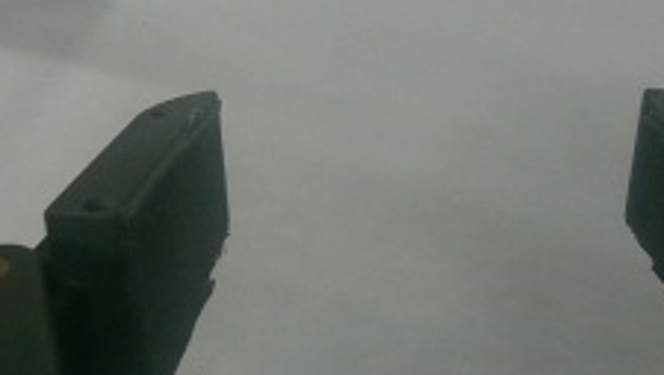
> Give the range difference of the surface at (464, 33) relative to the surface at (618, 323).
1.2 inches
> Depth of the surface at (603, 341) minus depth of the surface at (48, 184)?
-1.4 inches
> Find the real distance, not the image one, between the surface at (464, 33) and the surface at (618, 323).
2.9 inches
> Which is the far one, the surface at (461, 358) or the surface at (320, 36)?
The surface at (320, 36)
